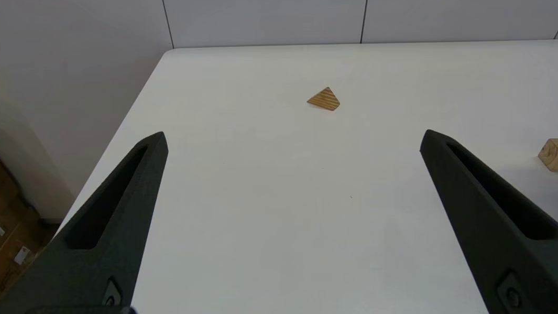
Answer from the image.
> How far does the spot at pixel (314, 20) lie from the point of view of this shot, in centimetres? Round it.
69 cm
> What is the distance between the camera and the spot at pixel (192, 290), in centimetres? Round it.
31 cm
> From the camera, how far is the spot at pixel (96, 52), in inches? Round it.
29 in
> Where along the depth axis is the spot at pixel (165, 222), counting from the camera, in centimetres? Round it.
37 cm
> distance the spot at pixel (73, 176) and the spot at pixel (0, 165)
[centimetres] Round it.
24 cm
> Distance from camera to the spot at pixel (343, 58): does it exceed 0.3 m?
Yes
